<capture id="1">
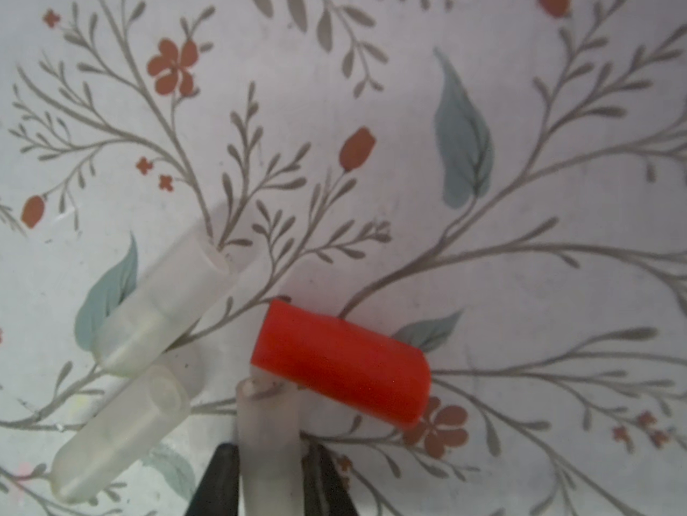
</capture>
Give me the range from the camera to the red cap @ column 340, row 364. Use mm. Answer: 80
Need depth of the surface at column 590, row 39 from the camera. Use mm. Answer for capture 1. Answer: 90
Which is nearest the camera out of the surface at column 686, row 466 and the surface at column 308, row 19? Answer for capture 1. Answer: surface at column 308, row 19
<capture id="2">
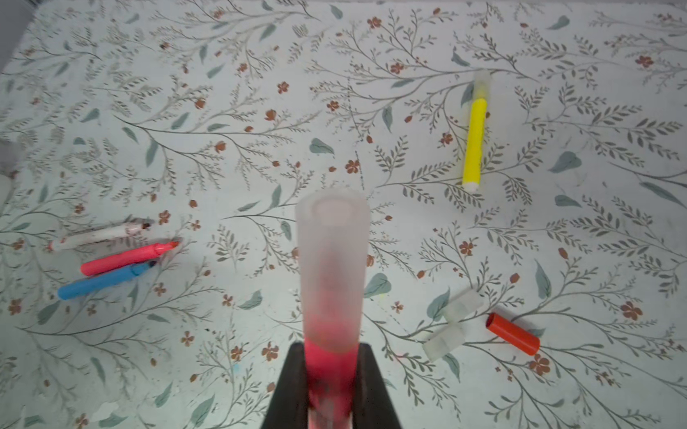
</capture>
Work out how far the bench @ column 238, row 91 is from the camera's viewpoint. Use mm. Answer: 358
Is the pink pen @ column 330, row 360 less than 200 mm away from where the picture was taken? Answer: yes
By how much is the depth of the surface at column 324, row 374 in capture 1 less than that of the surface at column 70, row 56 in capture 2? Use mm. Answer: 335
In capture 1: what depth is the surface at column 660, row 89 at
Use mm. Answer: 93
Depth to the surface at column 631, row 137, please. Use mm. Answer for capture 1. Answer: 94
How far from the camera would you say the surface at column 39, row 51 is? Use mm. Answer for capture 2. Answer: 426
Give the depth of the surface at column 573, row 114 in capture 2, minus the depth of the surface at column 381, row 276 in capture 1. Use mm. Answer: 207
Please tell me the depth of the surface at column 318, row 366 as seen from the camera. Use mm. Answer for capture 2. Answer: 77
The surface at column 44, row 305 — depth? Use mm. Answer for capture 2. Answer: 318
